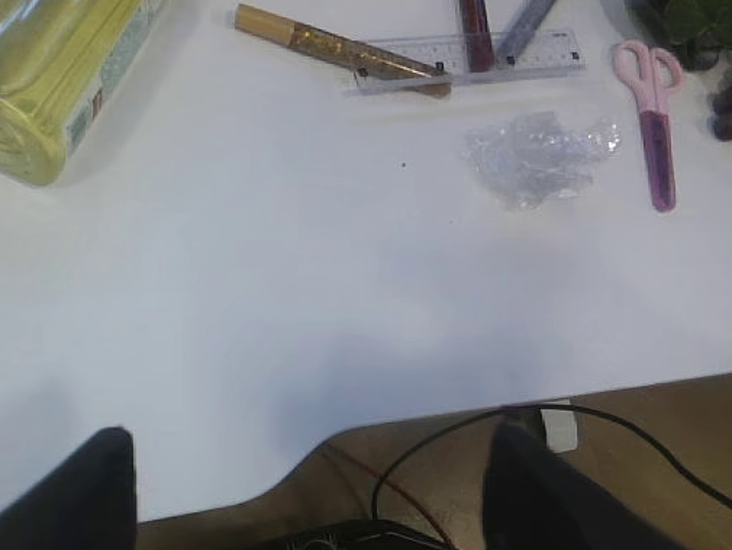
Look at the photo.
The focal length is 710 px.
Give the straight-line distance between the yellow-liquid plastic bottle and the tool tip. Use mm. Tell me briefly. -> Roughly 230 millimetres.
